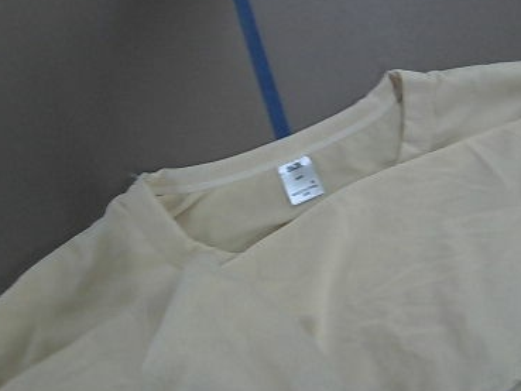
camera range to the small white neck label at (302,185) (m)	0.40
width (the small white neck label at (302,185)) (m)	0.02
